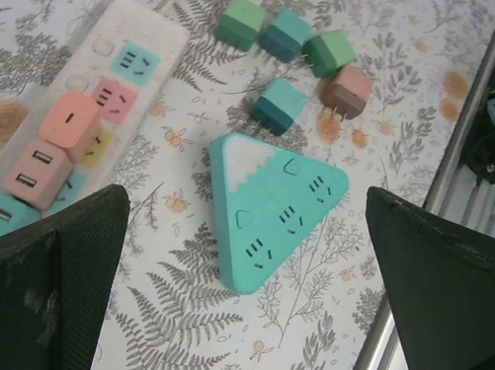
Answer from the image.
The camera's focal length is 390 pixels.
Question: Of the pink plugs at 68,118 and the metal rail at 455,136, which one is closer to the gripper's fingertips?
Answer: The pink plugs.

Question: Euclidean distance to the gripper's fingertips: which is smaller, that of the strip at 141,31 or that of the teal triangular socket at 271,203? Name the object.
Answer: The teal triangular socket.

